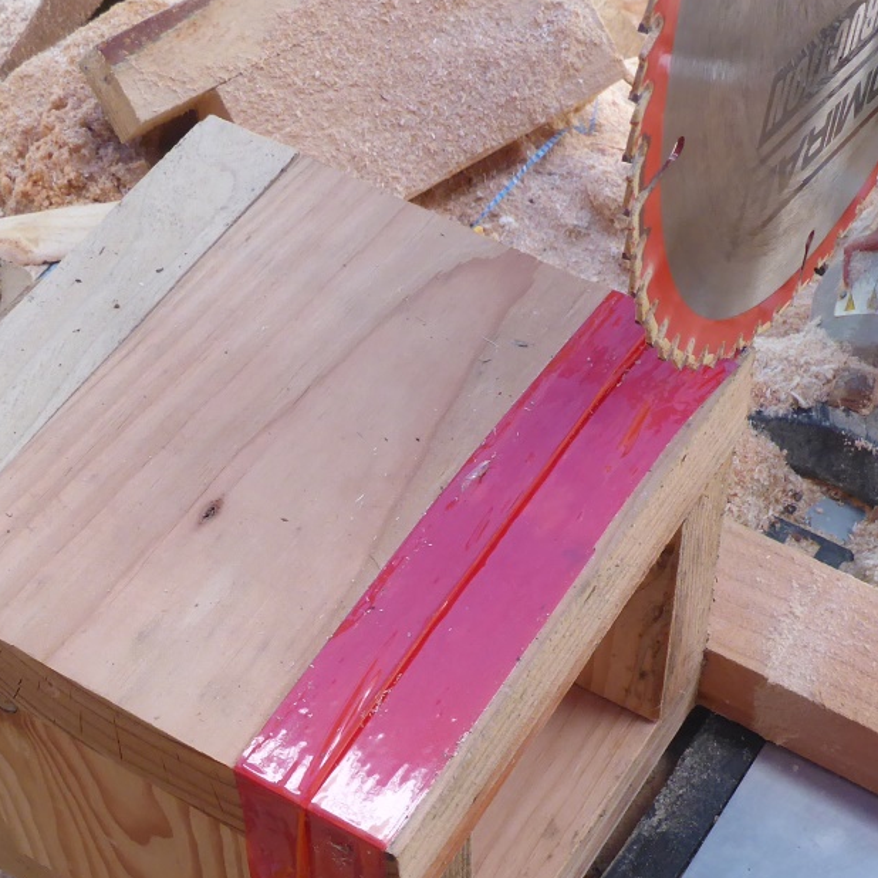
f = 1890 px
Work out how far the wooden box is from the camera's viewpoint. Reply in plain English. Depth: 59 cm.
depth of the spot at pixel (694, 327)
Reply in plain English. Its depth is about 63 cm.
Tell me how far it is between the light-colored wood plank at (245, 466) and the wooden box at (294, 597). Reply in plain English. approx 5 cm
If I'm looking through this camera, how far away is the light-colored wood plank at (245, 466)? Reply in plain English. Maybe 62 cm.
